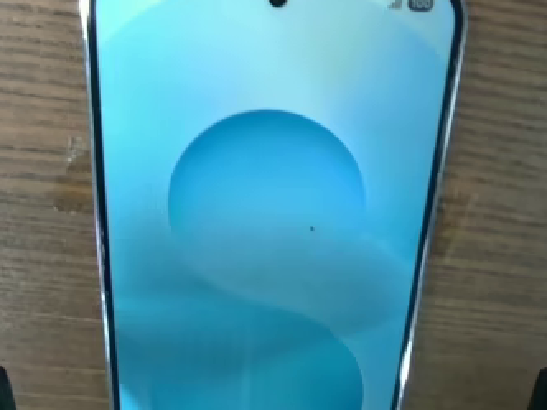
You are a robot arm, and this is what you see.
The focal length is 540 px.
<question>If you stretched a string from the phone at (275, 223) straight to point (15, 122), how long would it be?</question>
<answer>2.3 inches</answer>
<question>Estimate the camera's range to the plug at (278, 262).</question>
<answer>not in frame</answer>
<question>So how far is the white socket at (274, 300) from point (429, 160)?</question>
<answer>can't see any white socket</answer>
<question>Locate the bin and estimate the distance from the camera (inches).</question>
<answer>no bin in this image</answer>
